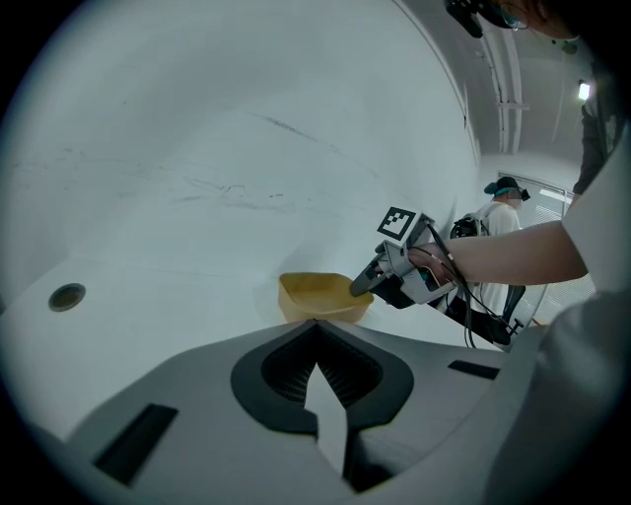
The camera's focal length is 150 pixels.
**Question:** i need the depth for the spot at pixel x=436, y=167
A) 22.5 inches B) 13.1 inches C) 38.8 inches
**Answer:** A

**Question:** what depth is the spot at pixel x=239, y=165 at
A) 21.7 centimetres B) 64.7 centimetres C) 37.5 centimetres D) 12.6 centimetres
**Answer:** A

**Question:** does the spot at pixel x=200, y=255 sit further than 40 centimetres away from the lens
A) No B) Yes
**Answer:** A

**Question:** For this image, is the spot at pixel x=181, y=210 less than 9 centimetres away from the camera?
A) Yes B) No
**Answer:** B

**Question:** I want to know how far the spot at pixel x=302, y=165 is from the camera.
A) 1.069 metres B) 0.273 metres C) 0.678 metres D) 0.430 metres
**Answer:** B

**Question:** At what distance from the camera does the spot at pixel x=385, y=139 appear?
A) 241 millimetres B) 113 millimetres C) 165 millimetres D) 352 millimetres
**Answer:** D

